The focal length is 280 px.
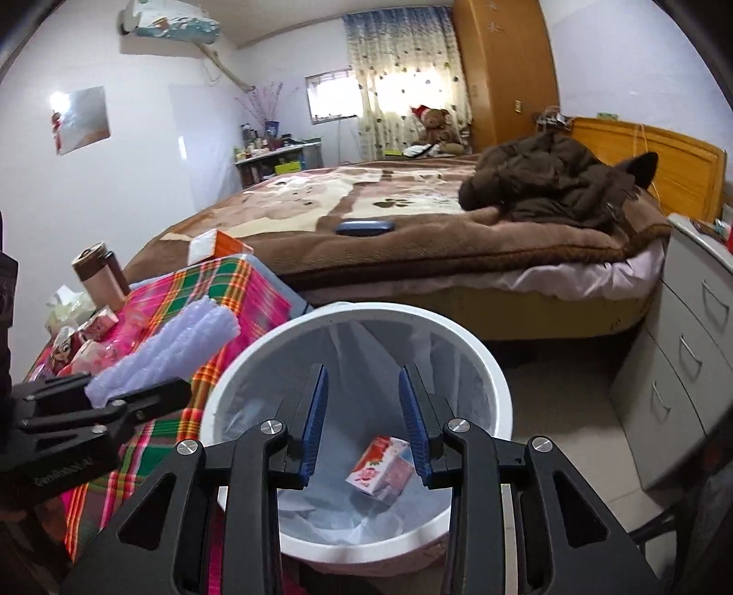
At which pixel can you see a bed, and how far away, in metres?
(412,229), 0.570 metres

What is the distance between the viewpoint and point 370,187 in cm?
111.3

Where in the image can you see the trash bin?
(481, 362)

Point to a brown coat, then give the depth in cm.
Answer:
(550,183), 55.1 cm

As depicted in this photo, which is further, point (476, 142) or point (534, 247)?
point (476, 142)

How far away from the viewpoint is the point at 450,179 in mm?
1099

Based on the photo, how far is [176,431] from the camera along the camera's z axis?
0.185 metres

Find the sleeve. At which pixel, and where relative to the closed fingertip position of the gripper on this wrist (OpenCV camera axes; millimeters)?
(183, 348), offset (-101, -12, 9)

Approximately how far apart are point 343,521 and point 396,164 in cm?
174.7

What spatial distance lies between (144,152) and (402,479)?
2066mm

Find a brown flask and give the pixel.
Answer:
(99, 275)

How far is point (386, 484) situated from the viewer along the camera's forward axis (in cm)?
24.9

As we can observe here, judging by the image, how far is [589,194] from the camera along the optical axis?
488 mm

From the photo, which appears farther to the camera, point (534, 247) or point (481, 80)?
point (481, 80)

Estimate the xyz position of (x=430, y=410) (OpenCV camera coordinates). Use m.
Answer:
(0.024, 0.035, 0.087)

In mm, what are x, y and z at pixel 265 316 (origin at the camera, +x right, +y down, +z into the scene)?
(-148, 18, 430)

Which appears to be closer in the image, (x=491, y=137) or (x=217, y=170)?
(x=491, y=137)

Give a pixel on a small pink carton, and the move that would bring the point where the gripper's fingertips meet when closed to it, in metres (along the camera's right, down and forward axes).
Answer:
[380, 469], offset (0.021, 0.137, 0.133)

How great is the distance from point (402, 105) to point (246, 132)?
4.878 ft

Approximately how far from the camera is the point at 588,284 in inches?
17.98

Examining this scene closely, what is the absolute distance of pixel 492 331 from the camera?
56.9 cm

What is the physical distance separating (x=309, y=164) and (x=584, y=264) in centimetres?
231.2

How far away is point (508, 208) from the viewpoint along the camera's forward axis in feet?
2.084
